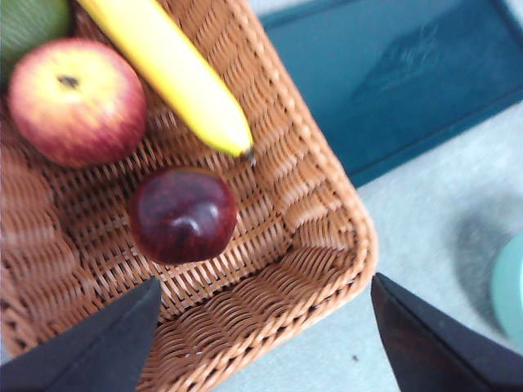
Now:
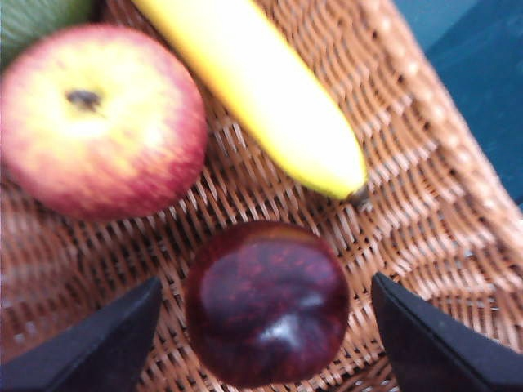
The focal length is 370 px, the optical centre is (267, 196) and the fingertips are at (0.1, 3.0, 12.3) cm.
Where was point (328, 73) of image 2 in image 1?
[232, 79]
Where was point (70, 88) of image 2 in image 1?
[60, 74]
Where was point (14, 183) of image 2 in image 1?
[11, 142]
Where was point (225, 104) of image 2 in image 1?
[160, 95]
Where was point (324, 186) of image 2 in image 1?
[225, 148]
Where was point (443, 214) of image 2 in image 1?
[299, 166]
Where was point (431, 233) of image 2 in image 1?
[294, 180]
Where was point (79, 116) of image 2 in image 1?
[66, 91]
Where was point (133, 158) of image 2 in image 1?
[98, 116]
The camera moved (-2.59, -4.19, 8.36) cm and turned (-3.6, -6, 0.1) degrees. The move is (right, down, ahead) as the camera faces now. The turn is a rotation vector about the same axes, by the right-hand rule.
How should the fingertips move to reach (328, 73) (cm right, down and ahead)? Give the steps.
In image 1: (232, 79)
Lens distortion: small
Corrected for the turn = (232, 79) rotated by (3.6, 6, -0.1) degrees = (270, 53)
Shift in x = 270 - 328 = -58 px
Pixels from centre = 270 - 267 = 3 px
Depth = (focal length * move right - pixels from centre * move ahead) / shift = (370 * (-2.59) - 3 * 8.36) / (-58) = (-958.3 - 25.08) / (-58) = -983.38 / (-58) = 17.0 cm
Right of the camera = (x - centre x) * depth / focal length = (328 - 267) * 17.0 / 370 = 2.8 cm
Down from the camera = (y - centre y) * depth / focal length = (73 - 196) * 17.0 / 370 = -5.7 cm
From the fingertips = (right, down, depth) - fingertips = (2.8, -5.7, 17.0) - (0.1, 3.0, 12.3) = (2.7, -8.7, 4.7) cm
If I closed now, would that point be between the fingertips? no
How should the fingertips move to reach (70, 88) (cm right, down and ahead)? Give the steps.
In image 1: (60, 74)
Lens distortion: small
Corrected for the turn = (60, 74) rotated by (3.6, 6, -0.1) degrees = (104, 55)
Shift in x = 104 - 70 = 34 px
Pixels from centre = 104 - 267 = -163 px
Depth = (focal length * move right - pixels from centre * move ahead) / shift = (370 * (-2.59) - (-163) * 8.36) / 34 = (-958.3 - (-1362.68)) / 34 = 404.38 / 34 = 11.9 cm
Right of the camera = (x - centre x) * depth / focal length = (70 - 267) * 11.9 / 370 = -6.3 cm
Down from the camera = (y - centre y) * depth / focal length = (88 - 196) * 11.9 / 370 = -3.5 cm
From the fingertips = (right, down, depth) - fingertips = (-6.3, -3.5, 11.9) - (0.1, 3.0, 12.3) = (-6.4, -6.5, -0.4) cm
If I closed now, would that point be between the fingertips? no
